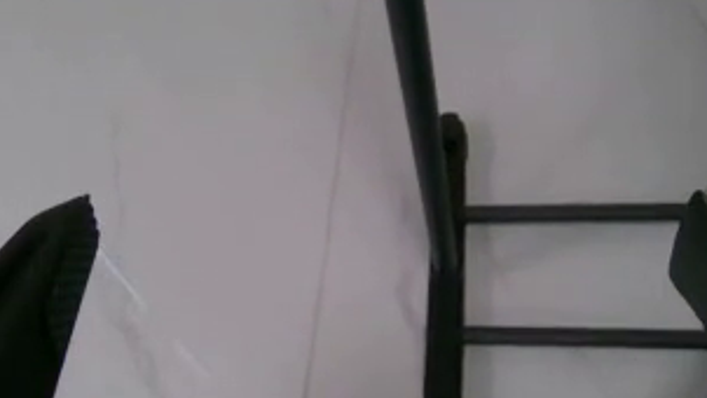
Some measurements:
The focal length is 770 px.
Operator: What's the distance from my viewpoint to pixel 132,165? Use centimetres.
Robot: 95.0 centimetres
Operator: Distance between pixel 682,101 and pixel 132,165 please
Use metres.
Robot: 0.655 metres
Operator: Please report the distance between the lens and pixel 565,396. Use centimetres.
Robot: 73.8 centimetres
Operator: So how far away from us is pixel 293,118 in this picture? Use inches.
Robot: 37.8 inches
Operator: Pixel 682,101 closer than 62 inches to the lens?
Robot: yes
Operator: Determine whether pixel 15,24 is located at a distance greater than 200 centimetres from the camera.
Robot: no
